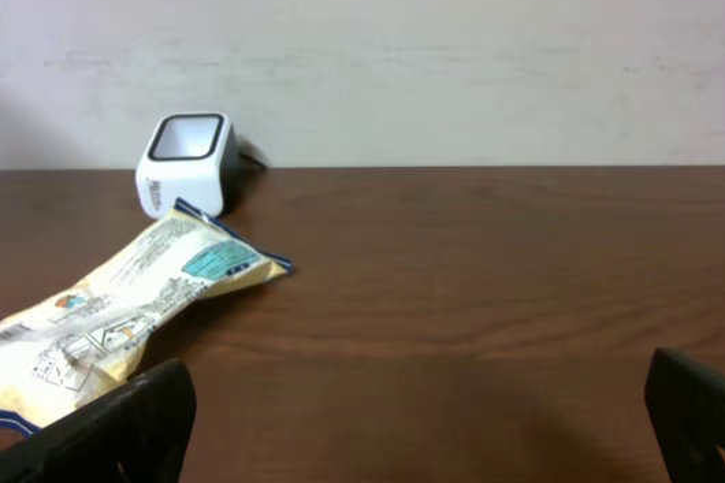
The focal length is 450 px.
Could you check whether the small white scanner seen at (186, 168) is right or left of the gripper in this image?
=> left
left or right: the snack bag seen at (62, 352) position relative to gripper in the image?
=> left
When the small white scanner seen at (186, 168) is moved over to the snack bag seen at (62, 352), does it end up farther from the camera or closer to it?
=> closer
